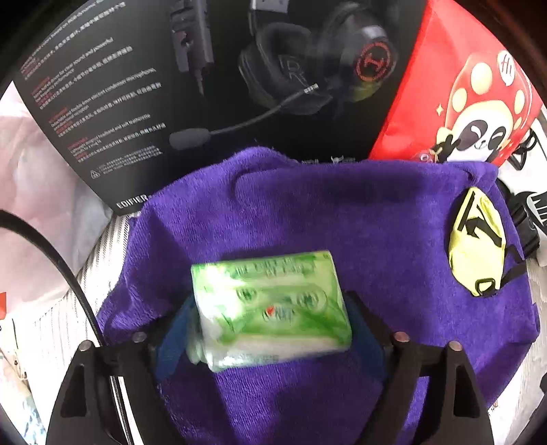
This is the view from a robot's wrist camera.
I'm trying to figure out if the purple towel seen at (x=308, y=212) or the green tissue pack seen at (x=270, y=305) is closer to the camera. Which?
A: the purple towel B: the green tissue pack
Answer: B: the green tissue pack
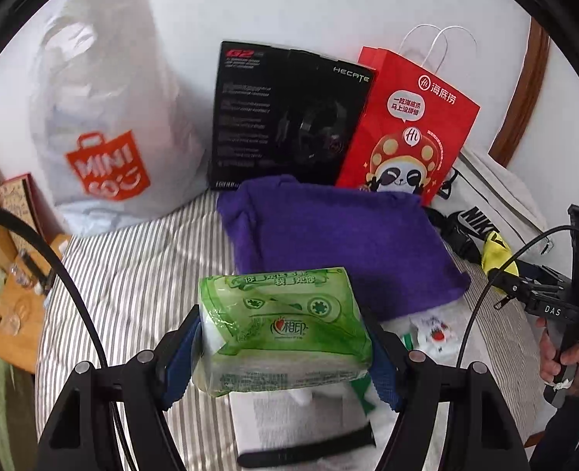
I'm trying to figure out if the green tissue pack seen at (x=284, y=334) or the striped bedding seen at (x=137, y=272) is closer to the camera. Which?
A: the green tissue pack B: the striped bedding
Answer: A: the green tissue pack
